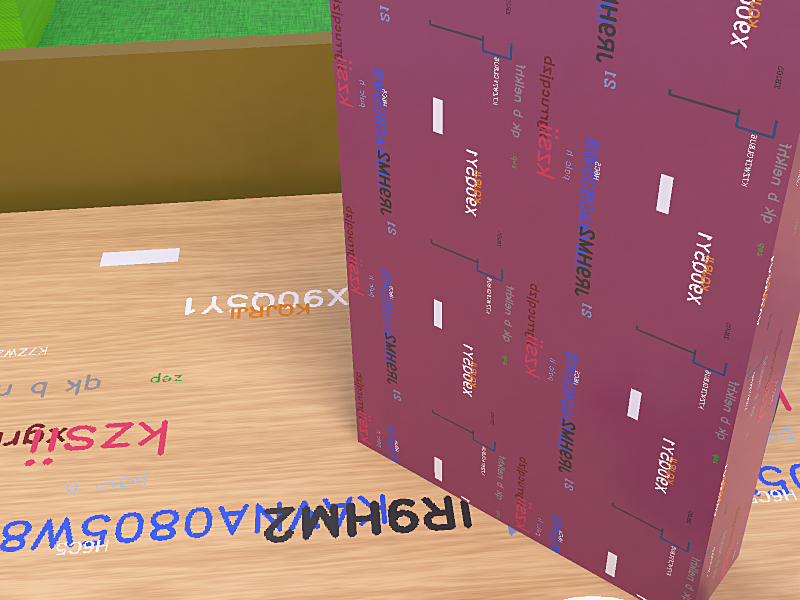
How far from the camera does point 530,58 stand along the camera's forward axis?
0.397 m

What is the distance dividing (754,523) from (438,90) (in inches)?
10.99

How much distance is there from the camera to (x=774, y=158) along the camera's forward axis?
1.163 ft

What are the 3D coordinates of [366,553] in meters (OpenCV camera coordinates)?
(-0.017, 0.125, 0.538)

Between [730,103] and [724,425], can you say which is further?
[724,425]

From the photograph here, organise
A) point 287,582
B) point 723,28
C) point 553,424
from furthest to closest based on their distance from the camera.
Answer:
point 287,582
point 553,424
point 723,28

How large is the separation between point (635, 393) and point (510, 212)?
9.0 cm

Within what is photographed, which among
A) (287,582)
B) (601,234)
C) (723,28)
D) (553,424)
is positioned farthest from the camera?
(287,582)

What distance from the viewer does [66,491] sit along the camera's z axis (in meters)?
0.575

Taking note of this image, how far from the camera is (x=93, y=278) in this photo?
730 mm

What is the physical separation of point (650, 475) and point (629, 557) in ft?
0.184

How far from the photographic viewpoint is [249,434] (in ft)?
1.990

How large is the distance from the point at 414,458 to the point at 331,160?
31.1 cm

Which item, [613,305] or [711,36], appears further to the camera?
[613,305]

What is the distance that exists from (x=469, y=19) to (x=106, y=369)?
1.155 ft

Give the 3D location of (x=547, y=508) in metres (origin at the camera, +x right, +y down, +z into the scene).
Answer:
(0.071, 0.100, 0.521)

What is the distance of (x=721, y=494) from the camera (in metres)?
0.449

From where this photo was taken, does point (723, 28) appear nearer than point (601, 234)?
Yes

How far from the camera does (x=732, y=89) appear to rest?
0.352 meters

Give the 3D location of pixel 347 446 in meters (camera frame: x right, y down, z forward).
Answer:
(-0.029, 0.080, 0.597)

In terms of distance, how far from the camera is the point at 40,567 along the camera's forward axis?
0.535 metres

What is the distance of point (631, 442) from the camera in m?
0.462

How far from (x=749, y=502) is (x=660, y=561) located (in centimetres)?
5.2
